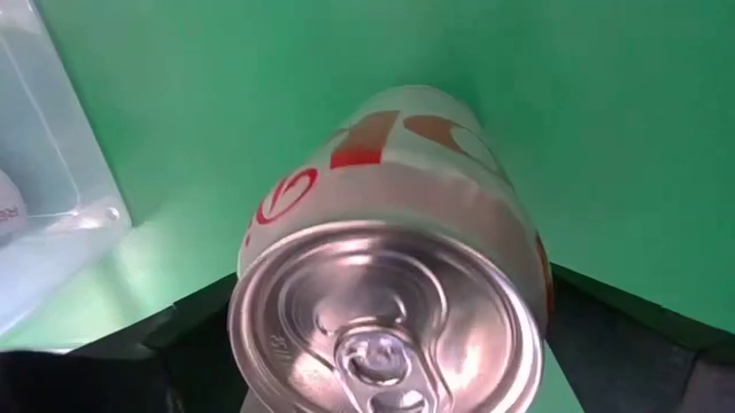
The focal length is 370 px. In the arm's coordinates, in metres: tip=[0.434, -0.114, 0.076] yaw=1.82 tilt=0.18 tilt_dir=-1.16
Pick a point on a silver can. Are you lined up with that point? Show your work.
Silver can: at (391, 287)
Where the gripper would land: (405, 274)
Offset right in the image ≈ 0.000 m
Offset up in the image ≈ 0.019 m (measured parallel to the ground, though from here the point appears below the landing spot)
Image right, in the arm's axes = (cos(yaw), sin(yaw)) = (cos(1.82), sin(1.82)) = (-0.247, 0.969)
Image up, in the arm's axes = (-sin(yaw), cos(yaw)) = (-0.969, -0.247)
Move = offset right × image right + offset up × image up = 0.000 × (-0.247, 0.969) + 0.019 × (-0.969, -0.247) = (-0.018, -0.005) m
Target = tip + move = (0.434, -0.114) + (-0.018, -0.005) = (0.416, -0.119) m
Length of the move = √((-0.018)² + (-0.005)²) = 0.019 m
Lined up (within 0.02 m)? 0.019 < 0.02, so yes
